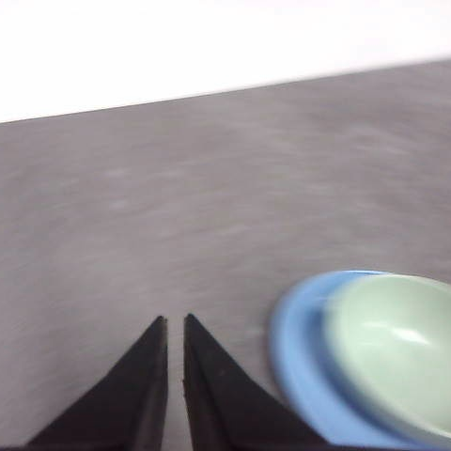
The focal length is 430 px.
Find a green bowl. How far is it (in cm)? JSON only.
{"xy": [397, 329], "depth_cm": 37.0}
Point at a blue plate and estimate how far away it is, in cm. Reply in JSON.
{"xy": [299, 356], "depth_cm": 35.9}
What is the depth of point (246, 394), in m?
0.080
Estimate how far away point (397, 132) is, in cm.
68.4
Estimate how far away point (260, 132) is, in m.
0.684
